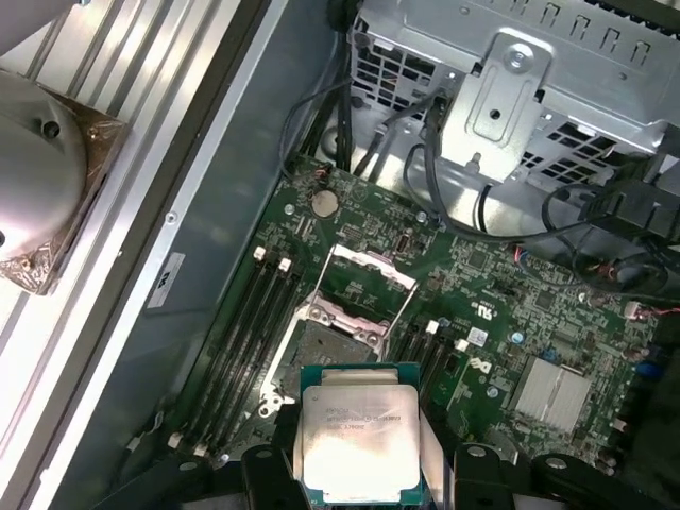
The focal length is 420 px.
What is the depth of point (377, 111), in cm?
34.6
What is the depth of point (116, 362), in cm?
17.1
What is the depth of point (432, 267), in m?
0.319
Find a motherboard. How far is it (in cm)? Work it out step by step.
Pixel: (351, 276)
Opposite edges: (227, 293), (601, 459)
Size in pixels = √((601 − 227)² + (459 − 293)²) = 409 px
Physical size ≈ 30.2 cm
Distance = focal length × physical size / size in pixels = 420 × 30.2 / 409 = 31.0 cm
